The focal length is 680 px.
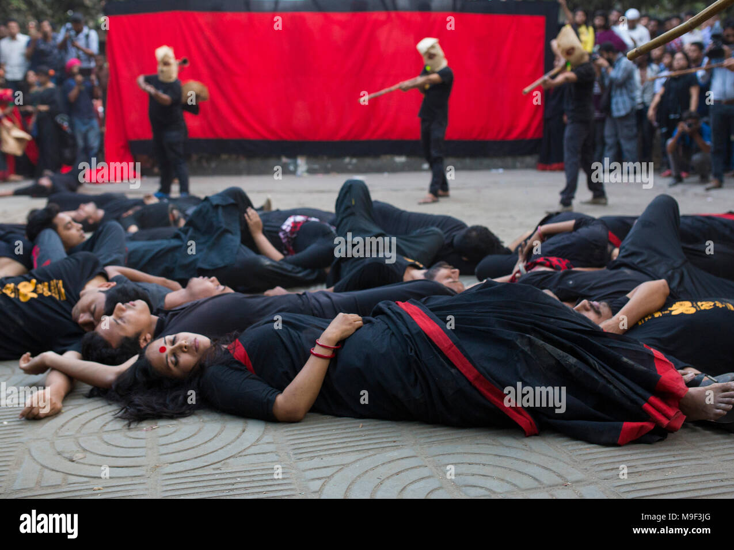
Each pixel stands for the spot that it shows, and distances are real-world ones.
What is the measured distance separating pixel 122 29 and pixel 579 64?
21.4ft

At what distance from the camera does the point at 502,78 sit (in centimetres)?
1021

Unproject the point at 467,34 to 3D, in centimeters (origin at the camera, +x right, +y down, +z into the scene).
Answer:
(148, -353, 997)

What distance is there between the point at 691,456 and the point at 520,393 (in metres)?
0.56

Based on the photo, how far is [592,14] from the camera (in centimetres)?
1175

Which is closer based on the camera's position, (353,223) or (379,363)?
(379,363)

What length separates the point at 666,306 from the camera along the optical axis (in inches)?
109

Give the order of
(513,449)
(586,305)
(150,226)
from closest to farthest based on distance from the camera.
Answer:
(513,449) → (586,305) → (150,226)

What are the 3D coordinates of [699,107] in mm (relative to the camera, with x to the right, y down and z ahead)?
(3952, -1990, 8106)

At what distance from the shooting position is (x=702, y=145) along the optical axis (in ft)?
26.6

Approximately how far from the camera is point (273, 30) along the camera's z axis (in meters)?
9.75

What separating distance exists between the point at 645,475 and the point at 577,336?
0.50m

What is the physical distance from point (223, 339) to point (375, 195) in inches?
222

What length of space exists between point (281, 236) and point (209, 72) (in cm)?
596

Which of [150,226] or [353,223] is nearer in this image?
[353,223]

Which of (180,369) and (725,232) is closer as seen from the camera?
(180,369)

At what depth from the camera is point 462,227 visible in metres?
4.70

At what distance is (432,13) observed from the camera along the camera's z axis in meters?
9.87

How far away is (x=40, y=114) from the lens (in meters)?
9.45

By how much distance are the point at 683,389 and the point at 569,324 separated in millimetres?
415

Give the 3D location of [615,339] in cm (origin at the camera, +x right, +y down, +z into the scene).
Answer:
(87, 23, 237)

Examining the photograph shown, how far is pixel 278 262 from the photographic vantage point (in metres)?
4.28

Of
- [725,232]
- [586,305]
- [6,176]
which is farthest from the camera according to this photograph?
[6,176]
